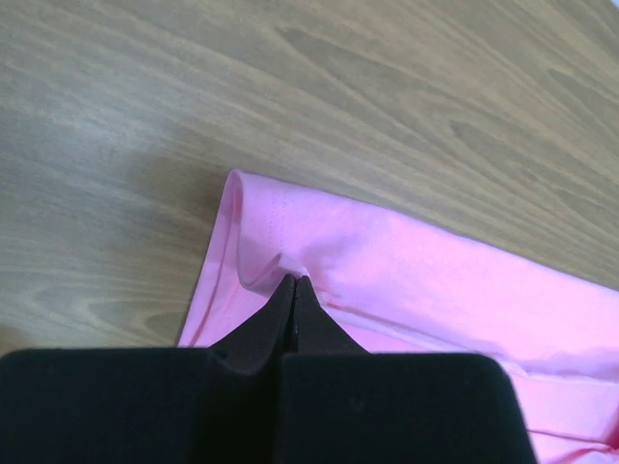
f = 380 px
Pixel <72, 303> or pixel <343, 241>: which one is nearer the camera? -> Pixel <72, 303>.
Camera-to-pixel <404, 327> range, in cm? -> Approx. 26.1 cm.
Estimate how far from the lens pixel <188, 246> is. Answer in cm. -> Approx. 19.9 cm.
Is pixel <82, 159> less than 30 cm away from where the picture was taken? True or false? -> True.
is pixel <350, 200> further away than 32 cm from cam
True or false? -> False.
